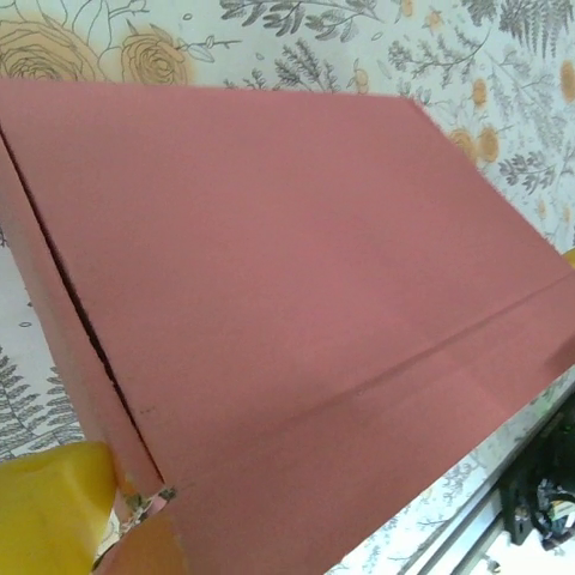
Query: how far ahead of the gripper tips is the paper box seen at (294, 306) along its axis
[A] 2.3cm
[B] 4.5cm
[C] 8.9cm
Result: B
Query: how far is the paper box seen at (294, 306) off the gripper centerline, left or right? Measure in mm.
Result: 14mm to the left.
